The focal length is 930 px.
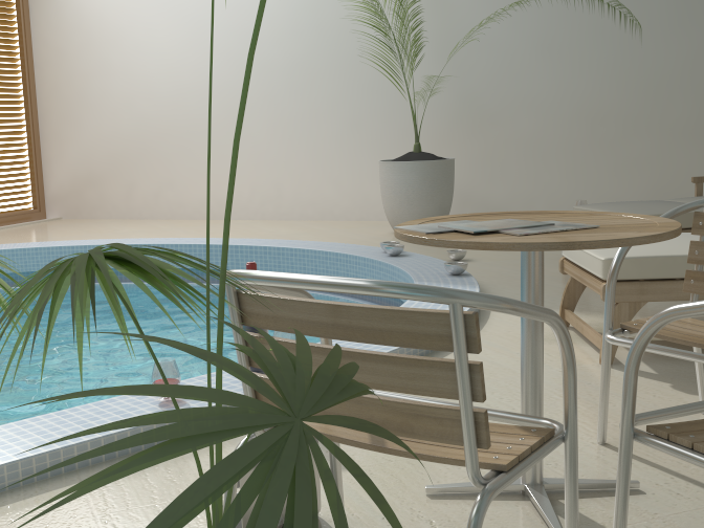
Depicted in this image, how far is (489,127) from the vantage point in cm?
886

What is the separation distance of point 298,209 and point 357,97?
1302mm

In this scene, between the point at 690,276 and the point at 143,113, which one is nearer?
the point at 690,276

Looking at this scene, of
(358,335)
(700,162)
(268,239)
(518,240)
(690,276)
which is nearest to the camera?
(358,335)

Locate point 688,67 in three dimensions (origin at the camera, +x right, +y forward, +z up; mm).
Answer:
(2859, 8192, 1673)

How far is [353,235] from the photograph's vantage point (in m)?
8.29

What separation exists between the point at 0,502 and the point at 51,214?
880cm

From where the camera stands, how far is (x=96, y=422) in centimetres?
291

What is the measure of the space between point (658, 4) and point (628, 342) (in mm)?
6286

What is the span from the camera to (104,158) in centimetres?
1043

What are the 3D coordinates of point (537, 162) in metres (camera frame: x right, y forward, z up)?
(1.71, 8.75, 0.93)

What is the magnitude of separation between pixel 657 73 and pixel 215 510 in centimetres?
786

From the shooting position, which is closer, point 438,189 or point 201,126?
point 438,189

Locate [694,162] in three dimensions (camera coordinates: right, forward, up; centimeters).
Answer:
(294, 829, 87)

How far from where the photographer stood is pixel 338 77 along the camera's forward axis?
30.5 ft

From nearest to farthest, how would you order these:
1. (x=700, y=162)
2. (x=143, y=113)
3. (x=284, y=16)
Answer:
(x=700, y=162)
(x=284, y=16)
(x=143, y=113)

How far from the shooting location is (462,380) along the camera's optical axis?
159 cm

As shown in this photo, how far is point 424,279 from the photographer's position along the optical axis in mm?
5421

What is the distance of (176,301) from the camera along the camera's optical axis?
153cm

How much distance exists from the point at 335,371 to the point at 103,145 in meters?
9.94

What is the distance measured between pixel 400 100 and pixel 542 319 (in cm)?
757

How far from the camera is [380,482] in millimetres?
2602

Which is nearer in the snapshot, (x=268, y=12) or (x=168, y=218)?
(x=268, y=12)
